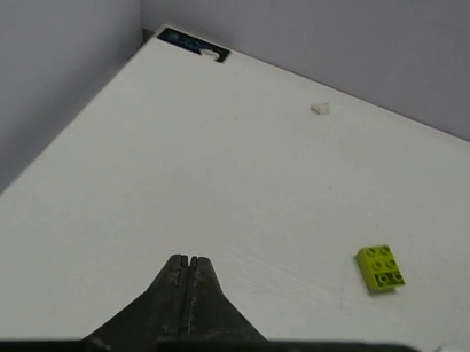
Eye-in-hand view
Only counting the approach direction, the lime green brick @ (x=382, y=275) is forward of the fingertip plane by 161 millimetres.
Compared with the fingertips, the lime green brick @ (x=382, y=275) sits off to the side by 182 millimetres right.
